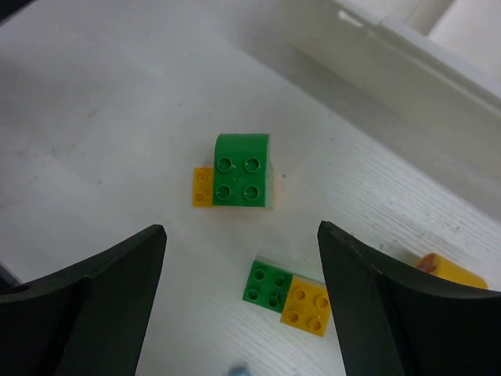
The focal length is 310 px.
Operator: What's the spacing between the jaw tips and the yellow lego at pixel x=307, y=309? Use centimetres. Leave out the unit.
Robot: 9.9
Operator: What's the approach-axis offset to the small green square plastic brick at pixel x=268, y=282 from the fingertips? Use centimetres. Leave out the unit.
Robot: 1.6
Operator: State the lateral offset of the small green square plastic brick at pixel x=268, y=282 with respect to the gripper tips. Use centimetres. Leave out the unit. Positive means left.
Robot: -1.8
